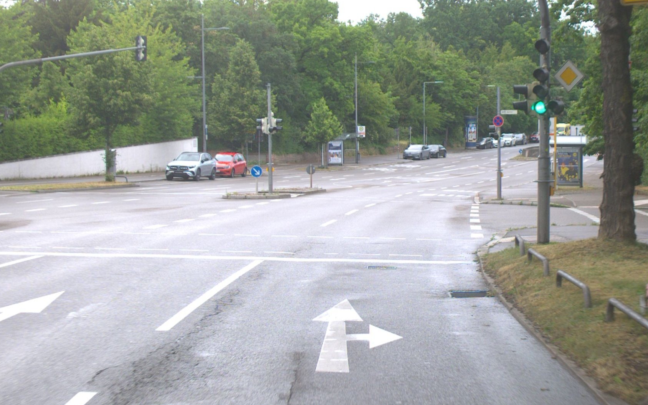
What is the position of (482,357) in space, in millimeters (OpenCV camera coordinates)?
(1283, 1242, 10631)

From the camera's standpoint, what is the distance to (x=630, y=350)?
32.2 feet

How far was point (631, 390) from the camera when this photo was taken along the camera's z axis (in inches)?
333

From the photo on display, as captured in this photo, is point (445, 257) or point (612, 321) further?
point (445, 257)

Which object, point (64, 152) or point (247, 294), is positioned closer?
point (247, 294)

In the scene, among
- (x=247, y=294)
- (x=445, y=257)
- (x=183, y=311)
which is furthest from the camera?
(x=445, y=257)

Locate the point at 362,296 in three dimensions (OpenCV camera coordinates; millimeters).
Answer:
(442, 1076, 15070)

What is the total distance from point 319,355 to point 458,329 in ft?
7.42

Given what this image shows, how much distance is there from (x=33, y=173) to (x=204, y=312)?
187 feet

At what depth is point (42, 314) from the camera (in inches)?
504

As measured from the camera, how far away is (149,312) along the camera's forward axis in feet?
43.7

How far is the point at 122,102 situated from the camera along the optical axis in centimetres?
6509

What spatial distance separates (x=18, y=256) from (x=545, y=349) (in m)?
10.9

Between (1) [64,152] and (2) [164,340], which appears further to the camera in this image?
(1) [64,152]

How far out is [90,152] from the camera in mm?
75842

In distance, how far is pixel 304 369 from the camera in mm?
9947

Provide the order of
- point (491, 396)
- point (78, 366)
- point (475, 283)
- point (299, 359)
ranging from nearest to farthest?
point (491, 396) → point (78, 366) → point (299, 359) → point (475, 283)

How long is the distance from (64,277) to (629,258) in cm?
709

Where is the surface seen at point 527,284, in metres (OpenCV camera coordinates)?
(2.35, 0.94, 15.19)

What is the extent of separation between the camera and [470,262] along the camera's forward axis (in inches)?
805

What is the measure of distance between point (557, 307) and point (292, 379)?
14.2 ft

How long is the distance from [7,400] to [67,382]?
2.38 feet

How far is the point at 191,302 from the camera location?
14.2 m
